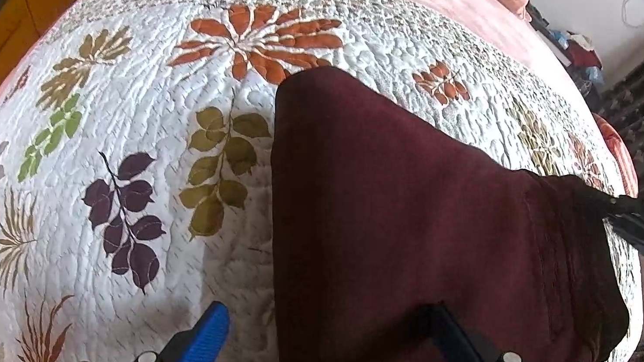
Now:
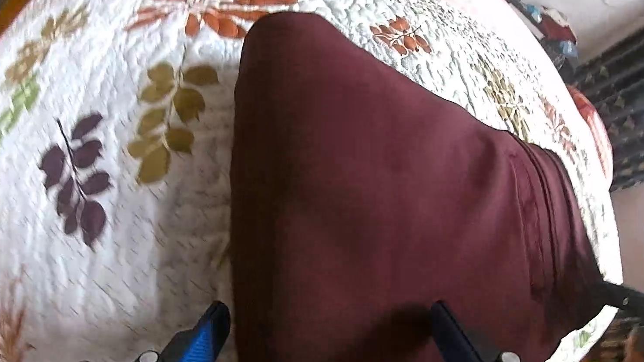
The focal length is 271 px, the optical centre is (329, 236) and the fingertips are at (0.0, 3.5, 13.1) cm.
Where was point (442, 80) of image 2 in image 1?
[480, 130]
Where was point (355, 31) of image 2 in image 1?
[398, 80]
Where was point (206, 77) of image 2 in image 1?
[257, 127]
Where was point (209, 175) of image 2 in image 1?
[262, 232]
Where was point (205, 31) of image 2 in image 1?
[252, 75]
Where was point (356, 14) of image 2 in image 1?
[398, 59]
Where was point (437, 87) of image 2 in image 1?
[476, 138]
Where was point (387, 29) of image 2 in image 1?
[428, 76]
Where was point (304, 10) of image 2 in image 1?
[347, 55]
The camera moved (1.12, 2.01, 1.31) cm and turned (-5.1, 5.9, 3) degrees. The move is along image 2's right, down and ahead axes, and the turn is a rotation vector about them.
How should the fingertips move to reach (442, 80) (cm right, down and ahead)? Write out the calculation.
In image 1: (480, 130)
Lens distortion: too large to triangulate
Estimated depth ≈ 21.9 cm
Right of the camera ≈ 11.2 cm
Down from the camera ≈ -15.5 cm
From the fingertips = (right, down, depth) − fingertips = (11.2, -15.5, 21.9) − (0.0, 3.5, 13.1) = (11.2, -19.0, 8.8) cm
Between the fingers? no
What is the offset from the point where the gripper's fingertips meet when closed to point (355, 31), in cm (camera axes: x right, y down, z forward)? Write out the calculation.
In image 1: (398, 80)
Lens distortion: too large to triangulate
Estimated depth ≈ 19.3 cm
Right of the camera ≈ 2.4 cm
Down from the camera ≈ -18.6 cm
From the fingertips = (right, down, depth) − fingertips = (2.4, -18.6, 19.3) − (0.0, 3.5, 13.1) = (2.4, -22.1, 6.2) cm
Between the fingers? no
